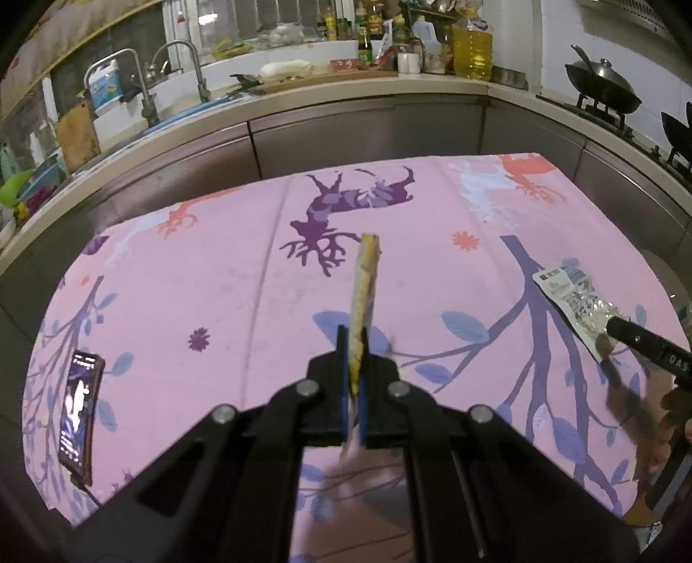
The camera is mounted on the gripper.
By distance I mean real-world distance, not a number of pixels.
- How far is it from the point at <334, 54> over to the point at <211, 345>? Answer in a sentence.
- I'd say 112.1 centimeters.
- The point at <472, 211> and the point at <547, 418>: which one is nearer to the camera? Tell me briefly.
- Going with the point at <547, 418>.
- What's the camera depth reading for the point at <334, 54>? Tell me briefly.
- Roughly 80.6 centimeters from the viewpoint.
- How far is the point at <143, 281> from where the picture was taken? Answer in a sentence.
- Its depth is about 27.9 centimeters.
